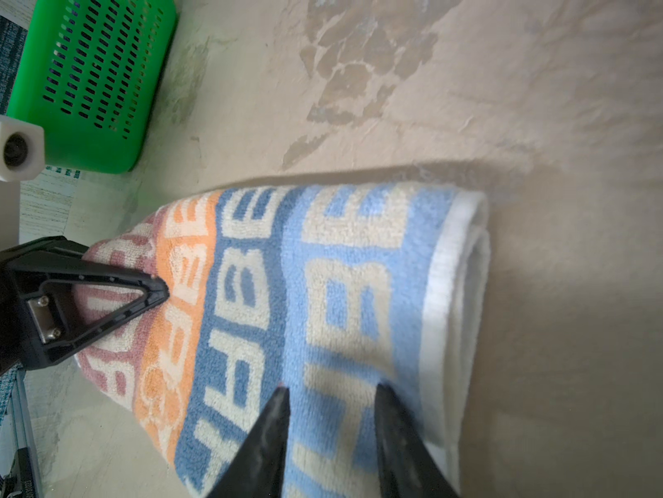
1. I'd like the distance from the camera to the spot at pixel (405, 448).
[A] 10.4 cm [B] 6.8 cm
B
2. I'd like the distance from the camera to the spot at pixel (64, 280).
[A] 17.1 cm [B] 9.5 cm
A
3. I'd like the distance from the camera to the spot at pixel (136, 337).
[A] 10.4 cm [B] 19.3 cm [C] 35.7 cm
B
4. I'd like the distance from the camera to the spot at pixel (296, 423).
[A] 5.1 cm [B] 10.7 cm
B
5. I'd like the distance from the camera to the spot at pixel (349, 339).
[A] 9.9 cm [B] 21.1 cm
A
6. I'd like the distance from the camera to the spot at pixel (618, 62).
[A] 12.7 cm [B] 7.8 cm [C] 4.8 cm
B
